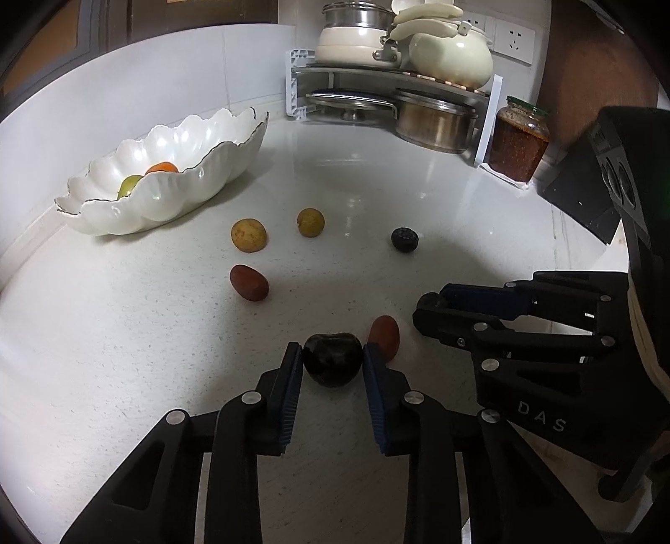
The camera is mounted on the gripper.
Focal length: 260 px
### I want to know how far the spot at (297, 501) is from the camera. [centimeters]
8.5 cm or so.

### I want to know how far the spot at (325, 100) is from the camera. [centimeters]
39.5 cm or so.

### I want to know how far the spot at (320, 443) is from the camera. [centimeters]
10.6 cm or so.

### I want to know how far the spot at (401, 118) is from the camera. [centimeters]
38.1 cm or so.

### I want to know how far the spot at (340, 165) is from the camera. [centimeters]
30.6 cm or so.

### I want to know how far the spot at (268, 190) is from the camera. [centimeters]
25.6 cm or so.

